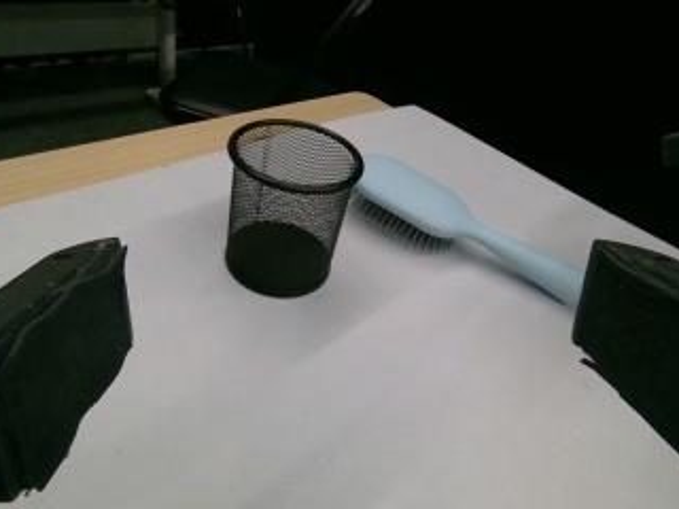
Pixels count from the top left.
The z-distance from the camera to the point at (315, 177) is 35 centimetres.
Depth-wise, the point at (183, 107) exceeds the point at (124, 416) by 75 centimetres.
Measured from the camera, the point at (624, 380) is 8 centimetres away.
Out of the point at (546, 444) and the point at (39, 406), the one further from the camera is the point at (546, 444).
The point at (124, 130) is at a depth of 160 centimetres.
